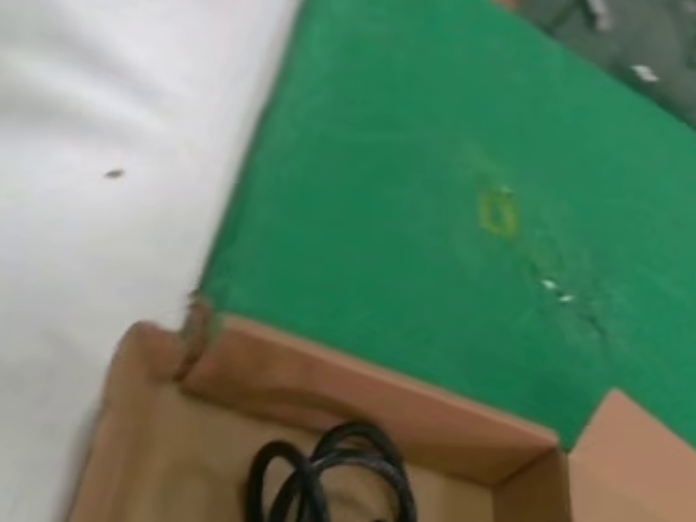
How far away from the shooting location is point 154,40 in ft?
1.503

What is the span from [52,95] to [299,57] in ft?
0.551

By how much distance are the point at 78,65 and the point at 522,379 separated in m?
0.306

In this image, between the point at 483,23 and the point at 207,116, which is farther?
the point at 483,23

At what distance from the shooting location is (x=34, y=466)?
0.963ft

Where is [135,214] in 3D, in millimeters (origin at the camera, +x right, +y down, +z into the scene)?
(-103, -23, 381)

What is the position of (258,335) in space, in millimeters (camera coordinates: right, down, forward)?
(-34, 30, 299)

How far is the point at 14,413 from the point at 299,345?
4.38 inches

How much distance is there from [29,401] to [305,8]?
35.7 cm

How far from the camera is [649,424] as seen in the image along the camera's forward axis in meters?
0.402

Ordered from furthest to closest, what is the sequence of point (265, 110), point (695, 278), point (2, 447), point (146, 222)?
point (695, 278) → point (265, 110) → point (146, 222) → point (2, 447)

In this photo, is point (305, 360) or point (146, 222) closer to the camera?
point (305, 360)

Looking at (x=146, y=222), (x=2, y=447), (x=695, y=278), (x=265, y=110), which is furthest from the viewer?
(x=695, y=278)

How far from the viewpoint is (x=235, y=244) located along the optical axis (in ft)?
1.276

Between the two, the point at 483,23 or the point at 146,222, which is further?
the point at 483,23

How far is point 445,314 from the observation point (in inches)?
17.31

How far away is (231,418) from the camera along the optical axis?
332mm

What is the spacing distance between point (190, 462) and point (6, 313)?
9.7 cm

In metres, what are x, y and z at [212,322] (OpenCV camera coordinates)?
(-0.052, 0.024, 0.302)

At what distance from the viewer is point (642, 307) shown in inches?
21.70

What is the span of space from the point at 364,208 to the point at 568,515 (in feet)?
0.705

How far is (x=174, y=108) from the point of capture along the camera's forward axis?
43.5 centimetres

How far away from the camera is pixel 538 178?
0.578 metres
